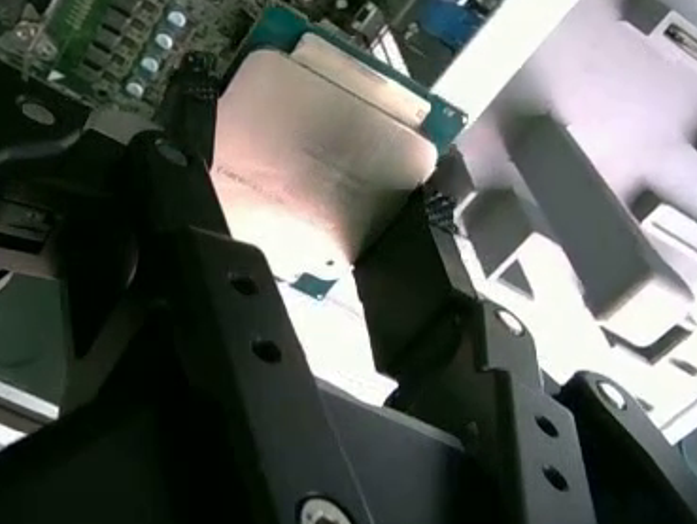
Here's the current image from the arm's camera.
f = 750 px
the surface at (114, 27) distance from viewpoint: 32.8 centimeters
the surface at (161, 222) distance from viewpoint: 9.2 centimeters
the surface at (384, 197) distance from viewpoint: 14.8 centimeters
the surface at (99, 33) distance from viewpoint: 32.8 centimeters
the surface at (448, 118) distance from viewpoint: 14.6 centimeters
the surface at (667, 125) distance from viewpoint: 41.3 centimeters
